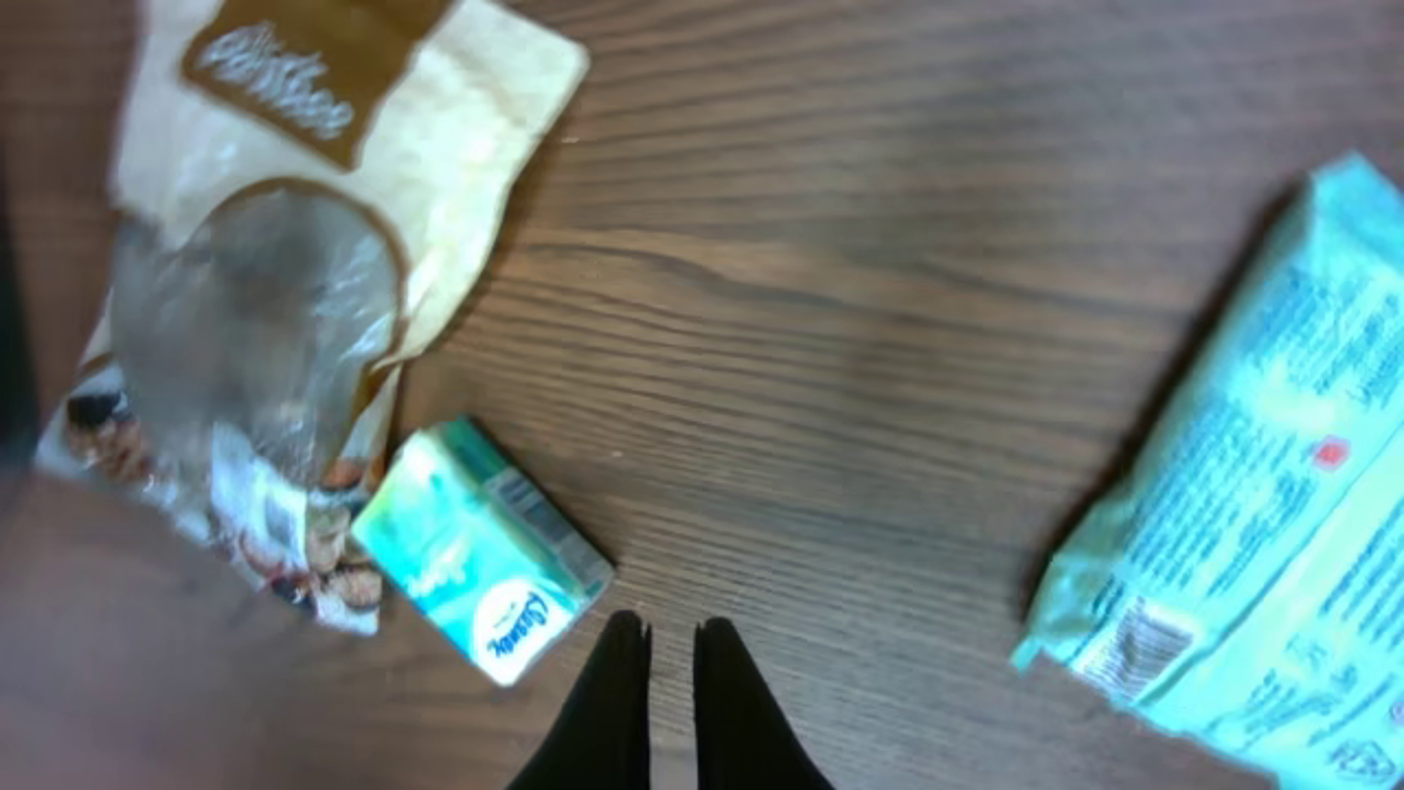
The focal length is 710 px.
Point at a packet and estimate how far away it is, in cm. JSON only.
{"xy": [338, 119], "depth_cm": 20.1}
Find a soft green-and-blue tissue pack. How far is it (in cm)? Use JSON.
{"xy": [470, 538], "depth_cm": 21.9}
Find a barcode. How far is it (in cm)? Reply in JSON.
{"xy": [1133, 655], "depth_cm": 15.8}
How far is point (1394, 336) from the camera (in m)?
0.128
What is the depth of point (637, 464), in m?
0.223
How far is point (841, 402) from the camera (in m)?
0.195
